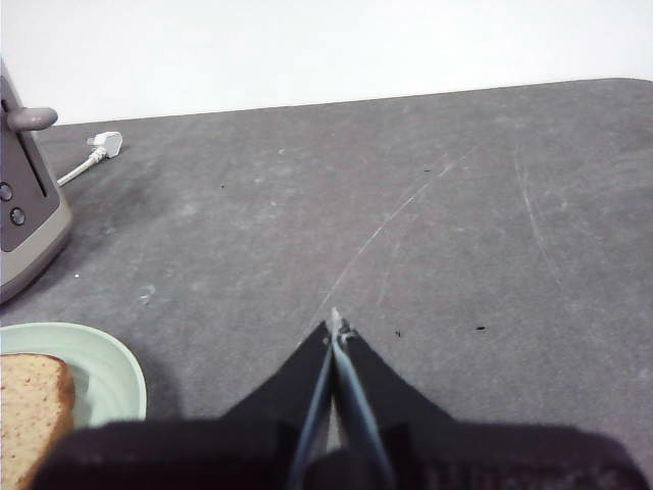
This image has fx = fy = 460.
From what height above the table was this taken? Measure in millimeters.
217 millimeters.
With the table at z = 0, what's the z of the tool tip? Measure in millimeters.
122 millimeters.
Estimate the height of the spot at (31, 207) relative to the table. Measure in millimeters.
61 millimeters.
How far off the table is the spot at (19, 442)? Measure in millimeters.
22 millimeters.
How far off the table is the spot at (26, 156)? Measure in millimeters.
96 millimeters.
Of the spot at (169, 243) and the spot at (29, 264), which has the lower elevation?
The spot at (169, 243).
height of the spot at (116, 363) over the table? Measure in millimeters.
18 millimeters.
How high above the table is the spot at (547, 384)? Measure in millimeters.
0 millimeters.
